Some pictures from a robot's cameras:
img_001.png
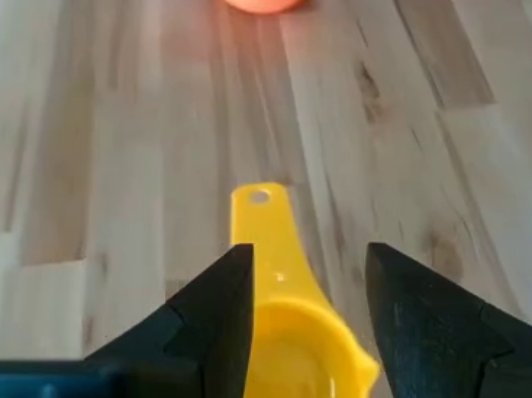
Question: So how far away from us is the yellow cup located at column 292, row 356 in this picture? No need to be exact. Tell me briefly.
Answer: About 23 cm.

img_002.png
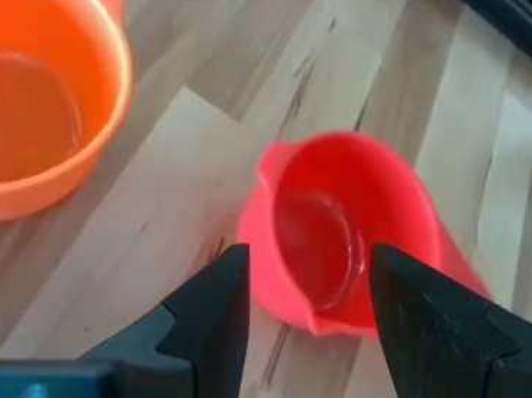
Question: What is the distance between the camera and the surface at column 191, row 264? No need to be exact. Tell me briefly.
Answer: Roughly 20 cm.

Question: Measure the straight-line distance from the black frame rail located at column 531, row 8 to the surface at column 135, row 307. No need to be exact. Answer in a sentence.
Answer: They're about 35 cm apart.

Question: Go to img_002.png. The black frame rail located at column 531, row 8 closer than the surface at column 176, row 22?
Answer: no

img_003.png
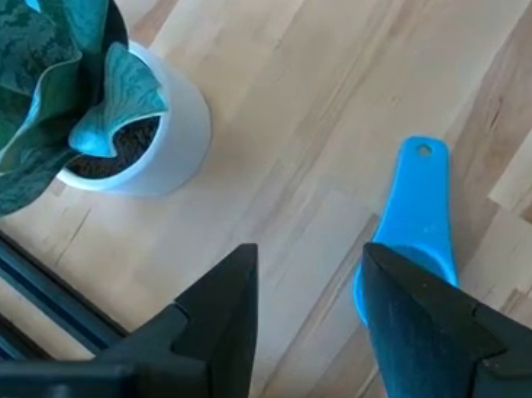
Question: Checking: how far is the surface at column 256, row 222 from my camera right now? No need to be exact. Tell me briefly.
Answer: Somewhere near 34 cm.

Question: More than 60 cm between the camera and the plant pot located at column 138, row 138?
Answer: no

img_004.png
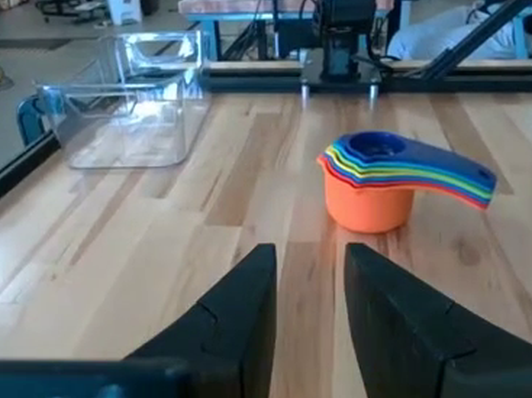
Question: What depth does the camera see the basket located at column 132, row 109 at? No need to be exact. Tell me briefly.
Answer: Depth: 52 cm.

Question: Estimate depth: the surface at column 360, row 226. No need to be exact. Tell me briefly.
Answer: Around 42 cm.

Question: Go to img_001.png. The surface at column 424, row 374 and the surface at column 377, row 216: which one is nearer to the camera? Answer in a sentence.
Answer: The surface at column 424, row 374 is closer to the camera.

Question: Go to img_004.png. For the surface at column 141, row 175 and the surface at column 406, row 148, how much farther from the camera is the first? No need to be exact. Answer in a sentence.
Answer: It's 14 cm deeper.

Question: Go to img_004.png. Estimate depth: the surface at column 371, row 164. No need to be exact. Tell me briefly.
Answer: Around 39 cm.

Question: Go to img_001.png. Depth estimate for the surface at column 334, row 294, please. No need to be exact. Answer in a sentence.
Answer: It's roughly 25 cm from the lens.

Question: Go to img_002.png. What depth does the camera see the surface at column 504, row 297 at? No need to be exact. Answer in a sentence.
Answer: The surface at column 504, row 297 sits about 27 cm away.

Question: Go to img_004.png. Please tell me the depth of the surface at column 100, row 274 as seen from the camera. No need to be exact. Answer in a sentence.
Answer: That's 40 cm.

